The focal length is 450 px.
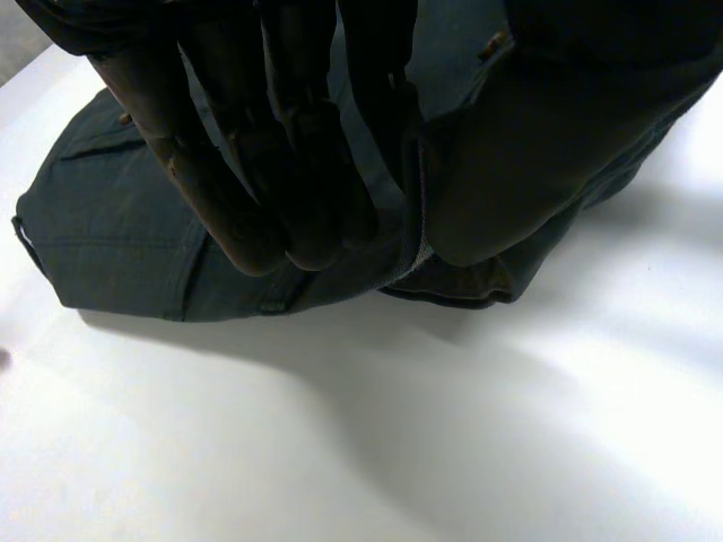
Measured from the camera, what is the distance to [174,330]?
29.2 centimetres

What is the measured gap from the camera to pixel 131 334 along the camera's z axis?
0.294 meters

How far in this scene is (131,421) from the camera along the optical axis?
0.870 feet

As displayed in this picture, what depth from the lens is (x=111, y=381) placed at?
28.0 centimetres

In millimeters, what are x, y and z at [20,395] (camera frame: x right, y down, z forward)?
(-221, 78, 284)

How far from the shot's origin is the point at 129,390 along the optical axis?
0.275 meters

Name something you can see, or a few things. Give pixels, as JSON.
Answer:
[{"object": "shirt", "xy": [112, 226]}]

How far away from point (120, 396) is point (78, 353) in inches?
1.93

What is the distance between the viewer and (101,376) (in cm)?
28.3

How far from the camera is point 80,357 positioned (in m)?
0.292

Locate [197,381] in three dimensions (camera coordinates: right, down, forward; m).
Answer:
(-0.102, 0.066, 0.272)

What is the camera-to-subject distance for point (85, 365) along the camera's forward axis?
0.946 feet
